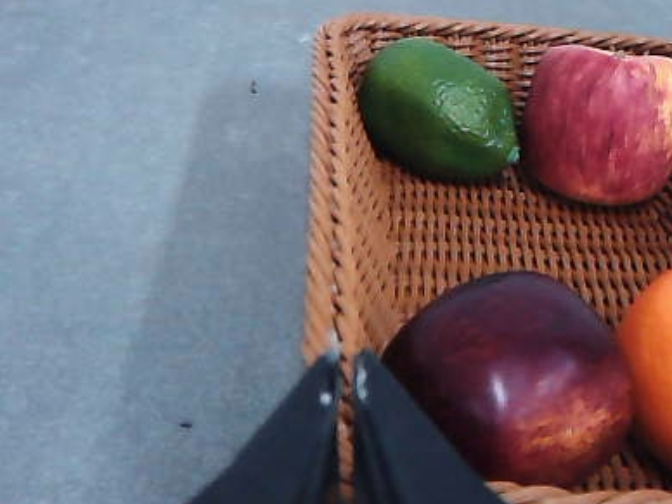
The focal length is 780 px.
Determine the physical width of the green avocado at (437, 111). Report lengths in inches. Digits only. 3.2
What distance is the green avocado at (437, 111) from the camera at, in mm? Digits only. 348
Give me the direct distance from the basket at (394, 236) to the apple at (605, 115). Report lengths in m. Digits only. 0.102
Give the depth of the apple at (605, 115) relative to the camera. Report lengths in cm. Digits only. 33.0
